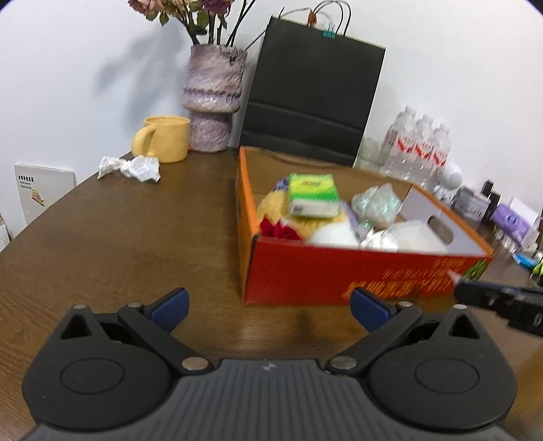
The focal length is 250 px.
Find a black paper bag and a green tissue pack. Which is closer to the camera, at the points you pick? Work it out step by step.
Black paper bag: at (312, 98), depth: about 47.3 cm
Green tissue pack: at (314, 195), depth: about 24.2 cm
Depths: 24.2 < 47.3
Closer to the camera: green tissue pack
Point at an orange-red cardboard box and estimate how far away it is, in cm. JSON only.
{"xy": [339, 271], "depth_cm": 19.5}
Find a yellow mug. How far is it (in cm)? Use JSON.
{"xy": [163, 142], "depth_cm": 42.0}
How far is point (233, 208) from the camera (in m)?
0.348
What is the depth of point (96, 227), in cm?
24.4
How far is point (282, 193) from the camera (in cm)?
27.8
